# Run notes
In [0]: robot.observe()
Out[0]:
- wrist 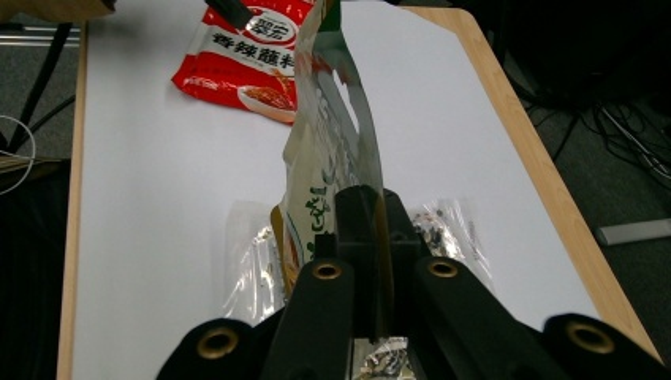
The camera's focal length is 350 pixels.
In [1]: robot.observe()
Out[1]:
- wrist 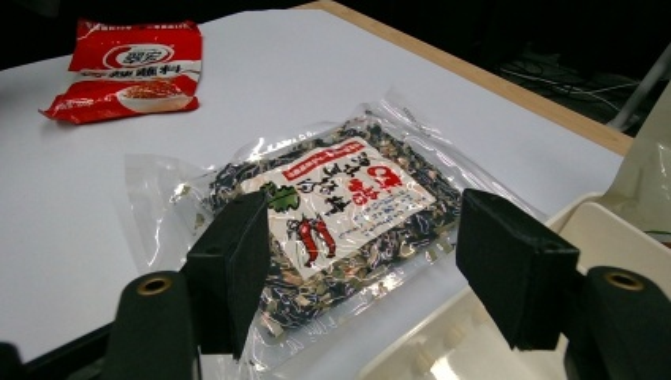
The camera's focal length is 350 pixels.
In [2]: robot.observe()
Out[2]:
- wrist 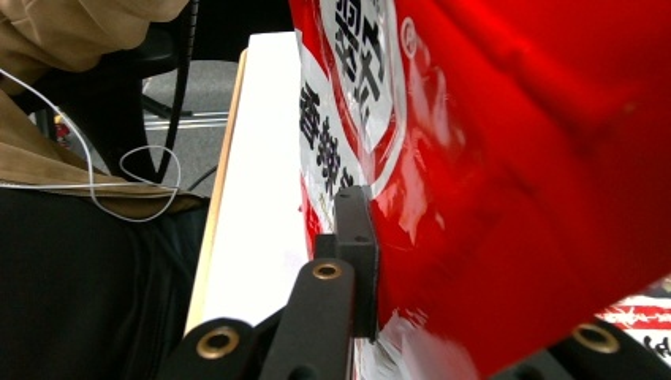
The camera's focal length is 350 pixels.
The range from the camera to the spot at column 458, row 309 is fifty-seven millimetres.
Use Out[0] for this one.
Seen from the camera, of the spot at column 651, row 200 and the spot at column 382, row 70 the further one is the spot at column 651, row 200.
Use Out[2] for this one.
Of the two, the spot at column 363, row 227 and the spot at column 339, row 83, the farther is the spot at column 339, row 83.
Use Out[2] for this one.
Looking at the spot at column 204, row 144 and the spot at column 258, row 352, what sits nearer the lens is the spot at column 258, row 352.
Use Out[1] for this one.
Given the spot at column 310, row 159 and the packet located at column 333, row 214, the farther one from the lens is the spot at column 310, row 159.
